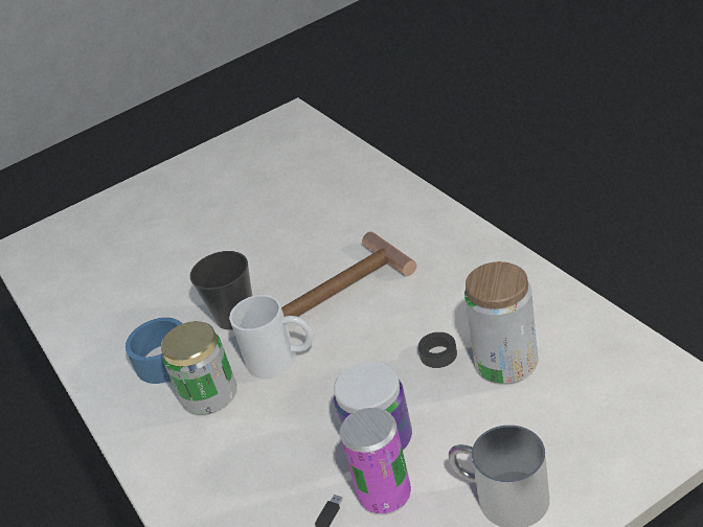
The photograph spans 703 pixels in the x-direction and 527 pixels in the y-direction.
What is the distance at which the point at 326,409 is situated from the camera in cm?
129.2

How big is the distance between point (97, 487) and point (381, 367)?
1150 millimetres

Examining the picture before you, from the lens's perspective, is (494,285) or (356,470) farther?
(494,285)

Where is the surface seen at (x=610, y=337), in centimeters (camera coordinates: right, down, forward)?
(35.0, 10.0, 129.8)

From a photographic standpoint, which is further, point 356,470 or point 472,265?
point 472,265

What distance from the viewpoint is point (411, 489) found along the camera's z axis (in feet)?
3.813

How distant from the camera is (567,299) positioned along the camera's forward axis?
4.499ft

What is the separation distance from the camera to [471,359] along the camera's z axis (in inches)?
51.77

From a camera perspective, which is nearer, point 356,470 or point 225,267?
point 356,470

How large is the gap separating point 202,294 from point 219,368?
15.7 cm

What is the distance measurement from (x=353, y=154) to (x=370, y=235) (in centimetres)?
29.9

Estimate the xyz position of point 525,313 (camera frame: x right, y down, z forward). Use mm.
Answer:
(218, 62, 1200)

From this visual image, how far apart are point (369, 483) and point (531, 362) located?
29.2cm

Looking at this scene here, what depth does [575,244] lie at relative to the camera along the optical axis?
2444 millimetres

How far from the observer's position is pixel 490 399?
1.251 meters

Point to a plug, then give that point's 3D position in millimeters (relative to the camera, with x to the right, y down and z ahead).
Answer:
[329, 511], at (-27, 299, 1149)

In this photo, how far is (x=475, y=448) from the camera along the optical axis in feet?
3.567

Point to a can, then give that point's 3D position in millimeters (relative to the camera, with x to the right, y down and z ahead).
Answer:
(376, 460), at (28, 222, 1078)

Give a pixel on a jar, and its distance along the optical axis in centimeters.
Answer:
[501, 322], 119.3 centimeters

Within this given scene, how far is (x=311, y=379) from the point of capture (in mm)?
1343
